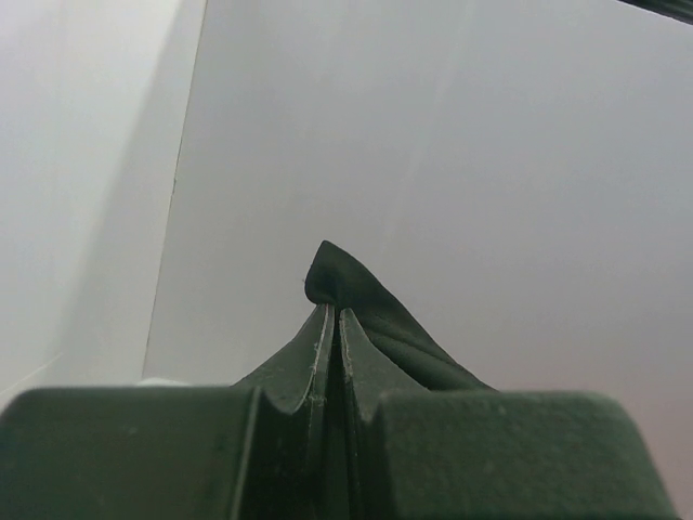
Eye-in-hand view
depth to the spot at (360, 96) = 67.5 cm
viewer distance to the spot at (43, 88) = 39.7 cm
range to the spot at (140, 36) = 51.9 cm
